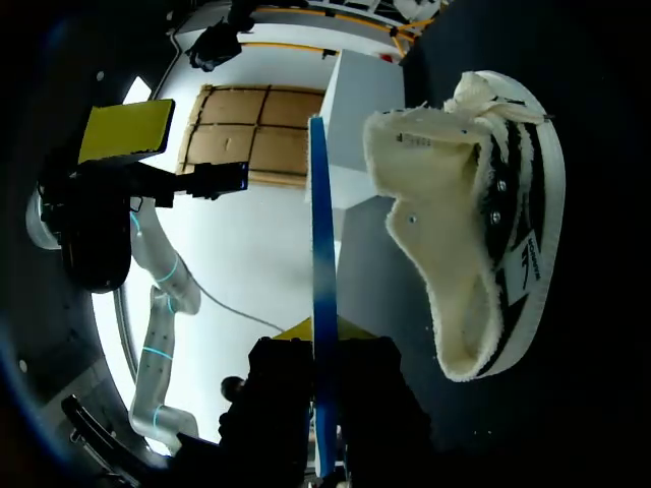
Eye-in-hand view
<question>Report the depth value at the shoe seen at (458,225).</question>
<answer>0.5 feet</answer>
<question>How far into the scene is the spot at (236,319), counting from the camera?</question>
<answer>4.7 feet</answer>
<question>delta depth the spot at (196,235) vs the spot at (347,307)?</question>
<answer>2.8 feet</answer>
<question>What distance is the spot at (309,112) from the camera at?</question>
<answer>4.5 feet</answer>
<question>How much distance lies between the shoe seen at (458,225) and the spot at (309,112), point to point?</question>
<answer>5.1 feet</answer>
<question>Find the distance between the spot at (182,241) and the camera.</question>
<answer>4.6 feet</answer>
